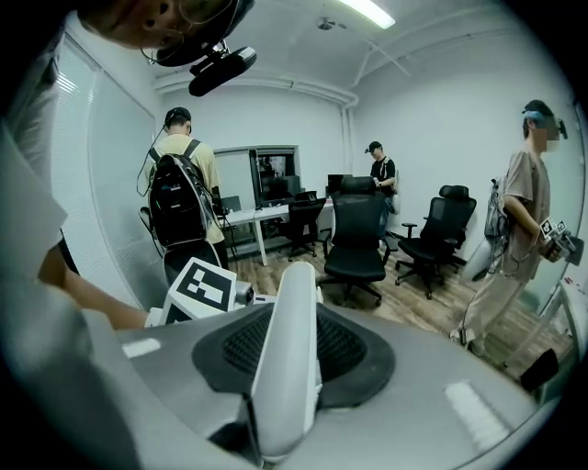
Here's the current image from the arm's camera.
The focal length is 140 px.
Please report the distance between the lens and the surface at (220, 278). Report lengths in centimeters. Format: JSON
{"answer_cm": 16}
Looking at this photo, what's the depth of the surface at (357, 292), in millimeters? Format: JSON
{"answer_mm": 1358}
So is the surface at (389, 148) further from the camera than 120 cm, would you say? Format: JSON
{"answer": true}
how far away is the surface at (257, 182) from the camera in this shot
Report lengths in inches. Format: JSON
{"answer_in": 93}
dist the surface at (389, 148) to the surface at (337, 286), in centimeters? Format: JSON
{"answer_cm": 260}
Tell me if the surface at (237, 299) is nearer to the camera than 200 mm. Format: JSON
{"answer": true}
